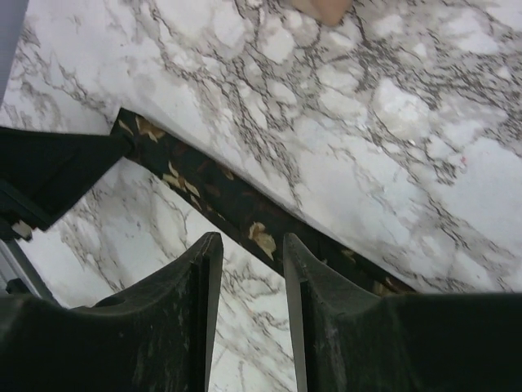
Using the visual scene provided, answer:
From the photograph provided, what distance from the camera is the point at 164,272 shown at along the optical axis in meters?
0.096

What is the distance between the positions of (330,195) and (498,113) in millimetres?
97

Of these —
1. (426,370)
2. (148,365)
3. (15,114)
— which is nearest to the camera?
(426,370)

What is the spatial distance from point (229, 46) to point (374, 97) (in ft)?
0.363

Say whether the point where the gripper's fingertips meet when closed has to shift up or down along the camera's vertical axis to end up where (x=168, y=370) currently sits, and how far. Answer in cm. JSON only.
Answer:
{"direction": "down", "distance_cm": 1.8}

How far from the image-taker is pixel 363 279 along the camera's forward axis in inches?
7.64

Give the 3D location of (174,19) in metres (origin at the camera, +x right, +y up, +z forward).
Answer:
(-0.070, 0.140, 0.249)

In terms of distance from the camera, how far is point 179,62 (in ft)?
0.823

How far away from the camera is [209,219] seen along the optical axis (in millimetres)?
246

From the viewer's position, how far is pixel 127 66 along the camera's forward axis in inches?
10.94

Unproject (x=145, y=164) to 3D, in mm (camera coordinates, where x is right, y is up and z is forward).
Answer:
(-96, 27, 259)

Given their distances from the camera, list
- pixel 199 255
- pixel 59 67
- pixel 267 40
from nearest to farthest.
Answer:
pixel 199 255 < pixel 267 40 < pixel 59 67

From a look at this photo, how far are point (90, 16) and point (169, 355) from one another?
33.5 centimetres

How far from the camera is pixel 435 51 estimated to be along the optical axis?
170 millimetres

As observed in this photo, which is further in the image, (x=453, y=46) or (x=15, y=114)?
(x=15, y=114)

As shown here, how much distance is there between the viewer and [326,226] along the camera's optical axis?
20.7cm

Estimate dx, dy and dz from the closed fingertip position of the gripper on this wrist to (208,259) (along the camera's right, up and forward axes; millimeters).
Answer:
(-14, -2, -37)

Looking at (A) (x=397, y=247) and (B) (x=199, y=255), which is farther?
(A) (x=397, y=247)

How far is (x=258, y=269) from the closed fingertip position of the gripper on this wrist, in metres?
0.091

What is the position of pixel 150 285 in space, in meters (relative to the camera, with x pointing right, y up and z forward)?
(-0.030, -0.023, 0.085)

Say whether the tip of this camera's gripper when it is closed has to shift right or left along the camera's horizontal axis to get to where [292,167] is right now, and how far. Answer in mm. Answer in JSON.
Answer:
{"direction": "right", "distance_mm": 25}

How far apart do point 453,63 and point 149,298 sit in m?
0.183

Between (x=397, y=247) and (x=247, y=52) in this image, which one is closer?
(x=397, y=247)

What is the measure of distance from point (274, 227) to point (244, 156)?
5.6 centimetres

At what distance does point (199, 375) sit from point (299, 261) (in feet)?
0.154

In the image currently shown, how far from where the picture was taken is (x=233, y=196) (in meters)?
0.228

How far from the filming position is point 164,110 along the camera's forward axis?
0.863ft
